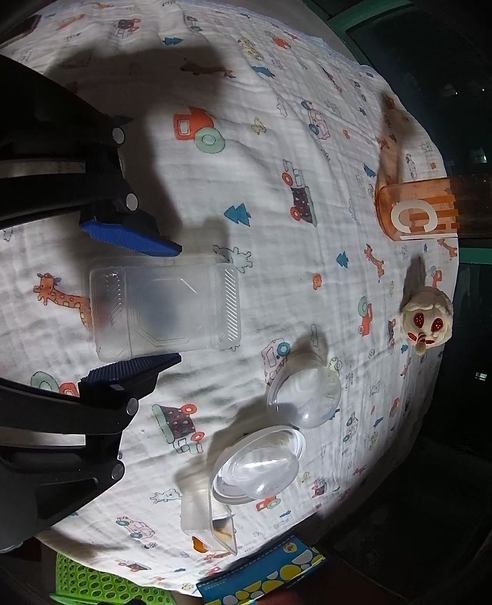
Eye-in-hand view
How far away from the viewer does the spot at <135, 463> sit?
About 0.127m
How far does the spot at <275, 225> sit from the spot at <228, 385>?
About 0.119m
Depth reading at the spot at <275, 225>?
About 0.162m
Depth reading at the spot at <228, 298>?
About 0.143m
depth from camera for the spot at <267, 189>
About 0.156m
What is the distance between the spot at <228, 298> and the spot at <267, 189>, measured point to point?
About 0.086m
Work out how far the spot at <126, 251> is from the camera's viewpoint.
About 0.119m
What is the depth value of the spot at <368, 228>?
About 0.219m
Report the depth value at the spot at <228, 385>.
About 0.156m
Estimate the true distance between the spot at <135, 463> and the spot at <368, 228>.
About 0.311m
